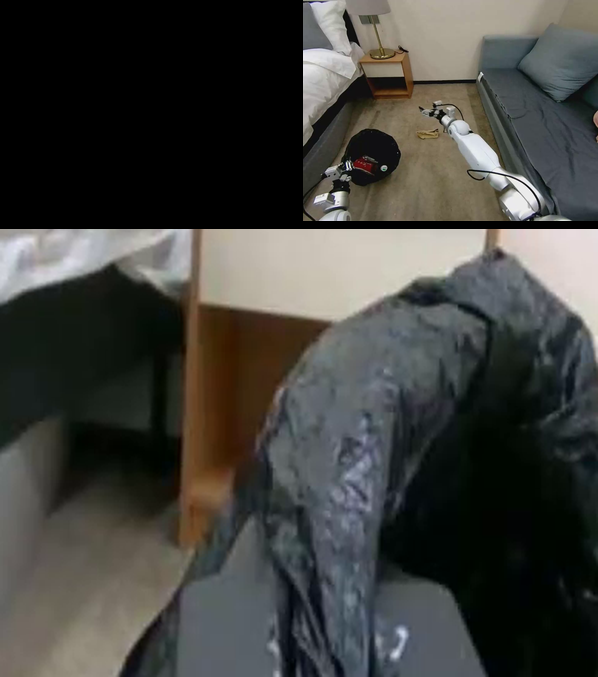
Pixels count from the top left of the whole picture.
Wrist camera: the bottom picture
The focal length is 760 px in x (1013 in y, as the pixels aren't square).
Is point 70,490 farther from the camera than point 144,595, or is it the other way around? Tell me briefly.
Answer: My answer is point 70,490.
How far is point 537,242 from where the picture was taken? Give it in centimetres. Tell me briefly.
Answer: Estimated at 129.9 cm.
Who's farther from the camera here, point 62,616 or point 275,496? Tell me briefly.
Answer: Point 62,616 is further away.
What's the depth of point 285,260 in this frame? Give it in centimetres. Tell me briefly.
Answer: 103.7 cm or so.
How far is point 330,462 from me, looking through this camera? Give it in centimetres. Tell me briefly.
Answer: I'd estimate 13.0 cm.
